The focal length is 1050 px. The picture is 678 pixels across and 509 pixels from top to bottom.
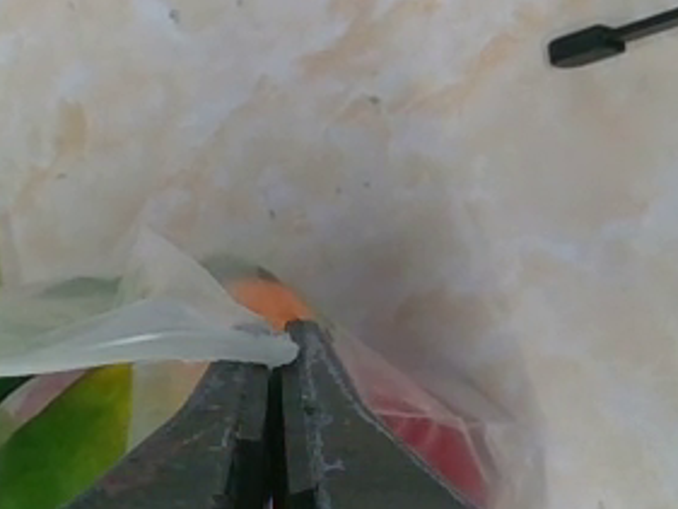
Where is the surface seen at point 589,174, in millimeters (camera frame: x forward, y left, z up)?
(333, -79, 26)

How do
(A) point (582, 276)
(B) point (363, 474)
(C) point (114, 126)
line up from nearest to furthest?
(B) point (363, 474), (A) point (582, 276), (C) point (114, 126)

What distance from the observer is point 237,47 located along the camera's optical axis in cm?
36.9

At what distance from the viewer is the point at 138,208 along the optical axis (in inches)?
14.85

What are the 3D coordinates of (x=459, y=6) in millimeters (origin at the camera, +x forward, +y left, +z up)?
(347, -40, 84)

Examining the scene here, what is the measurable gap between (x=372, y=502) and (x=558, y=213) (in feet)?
0.86

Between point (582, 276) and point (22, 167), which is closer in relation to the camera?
point (582, 276)

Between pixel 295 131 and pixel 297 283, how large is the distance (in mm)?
53

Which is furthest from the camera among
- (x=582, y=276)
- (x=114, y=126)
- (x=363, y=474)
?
(x=114, y=126)

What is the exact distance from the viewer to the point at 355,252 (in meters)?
0.35

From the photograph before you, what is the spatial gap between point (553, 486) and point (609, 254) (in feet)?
0.24

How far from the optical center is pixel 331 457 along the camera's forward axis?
0.310ft

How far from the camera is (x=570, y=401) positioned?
1.086 ft

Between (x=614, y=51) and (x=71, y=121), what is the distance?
0.647ft

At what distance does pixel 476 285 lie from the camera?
1.120 feet

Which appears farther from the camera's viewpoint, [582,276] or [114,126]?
[114,126]

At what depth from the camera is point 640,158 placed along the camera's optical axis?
1.078ft

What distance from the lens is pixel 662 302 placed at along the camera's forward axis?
1.066ft

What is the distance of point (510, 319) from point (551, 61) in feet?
0.27

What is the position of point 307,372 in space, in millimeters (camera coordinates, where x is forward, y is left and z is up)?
(120, 4, -13)

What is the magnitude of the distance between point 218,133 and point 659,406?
0.567 feet

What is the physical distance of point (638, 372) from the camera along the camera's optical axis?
12.83 inches
